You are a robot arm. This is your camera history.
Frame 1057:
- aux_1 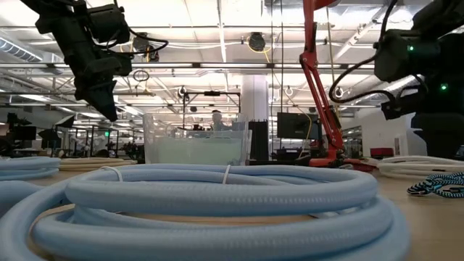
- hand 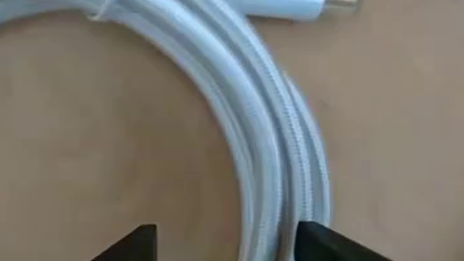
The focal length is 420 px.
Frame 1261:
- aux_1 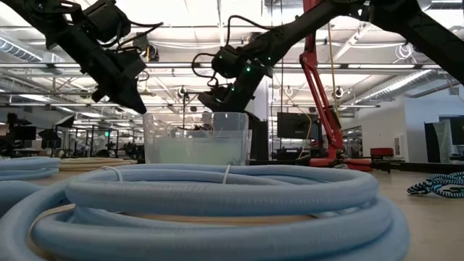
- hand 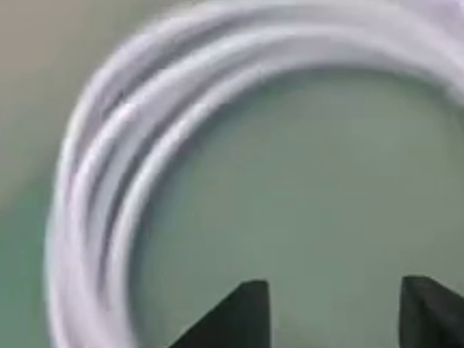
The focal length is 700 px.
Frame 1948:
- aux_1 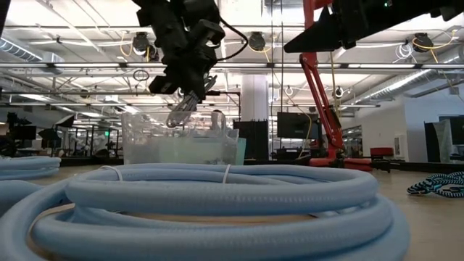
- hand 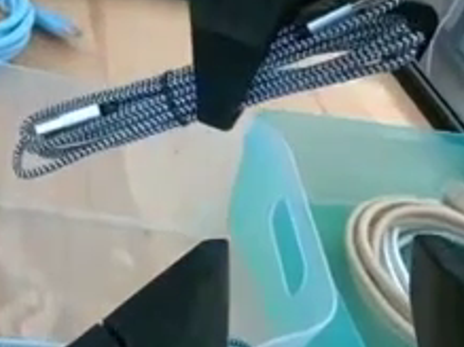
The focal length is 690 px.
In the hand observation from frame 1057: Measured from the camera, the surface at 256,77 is 11 centimetres away.
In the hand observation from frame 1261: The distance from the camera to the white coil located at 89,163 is 19 centimetres.
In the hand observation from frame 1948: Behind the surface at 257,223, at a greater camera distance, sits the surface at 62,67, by 11 centimetres.
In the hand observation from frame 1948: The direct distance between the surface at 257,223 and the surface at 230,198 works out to 6 centimetres.
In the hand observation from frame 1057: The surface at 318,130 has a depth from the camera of 12 centimetres.
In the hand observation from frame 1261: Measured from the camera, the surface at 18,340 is 20 centimetres away.
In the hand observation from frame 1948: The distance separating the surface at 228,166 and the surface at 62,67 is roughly 14 centimetres.
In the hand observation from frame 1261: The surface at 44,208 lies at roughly 21 centimetres from the camera.
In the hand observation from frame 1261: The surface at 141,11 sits 22 centimetres from the camera.
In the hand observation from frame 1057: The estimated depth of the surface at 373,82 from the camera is 12 centimetres.
